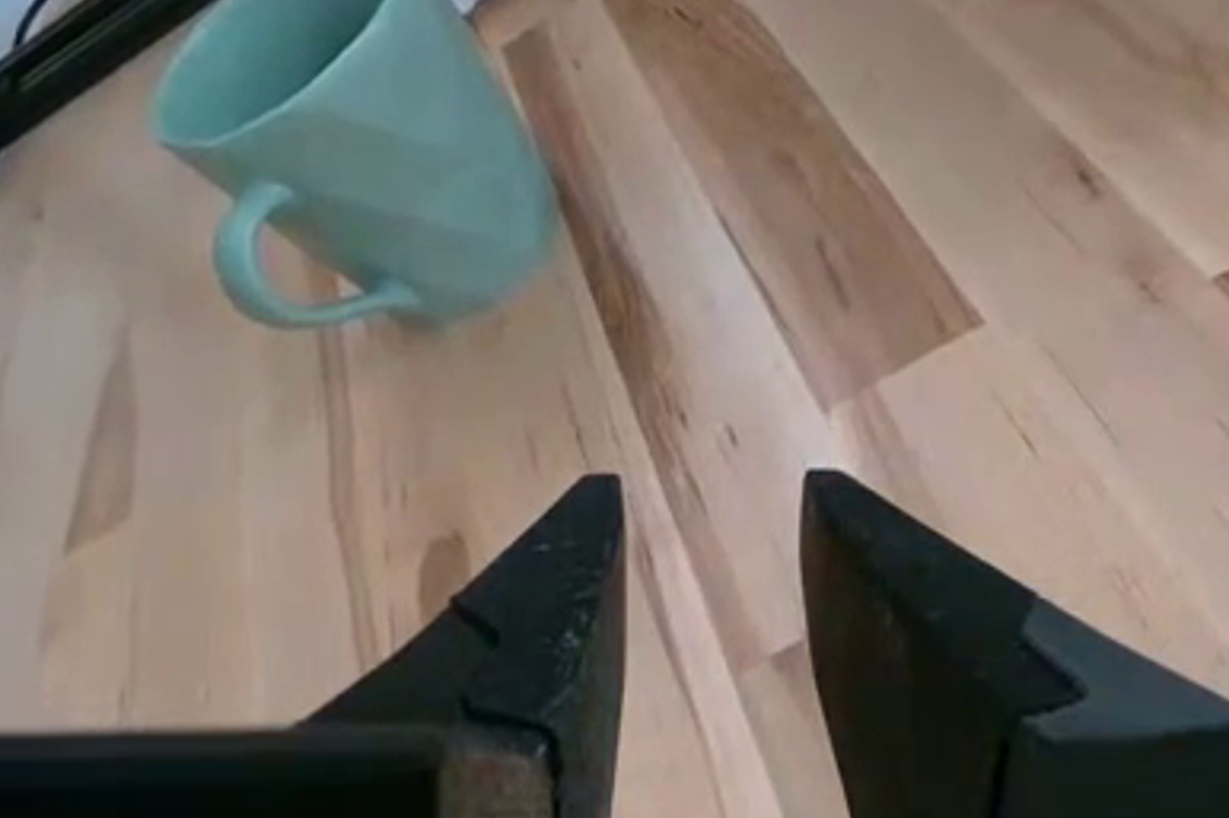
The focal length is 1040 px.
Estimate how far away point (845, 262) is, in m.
0.275
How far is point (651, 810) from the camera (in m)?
0.218
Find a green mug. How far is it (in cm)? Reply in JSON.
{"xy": [335, 112], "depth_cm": 26.4}
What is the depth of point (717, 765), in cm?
21.6
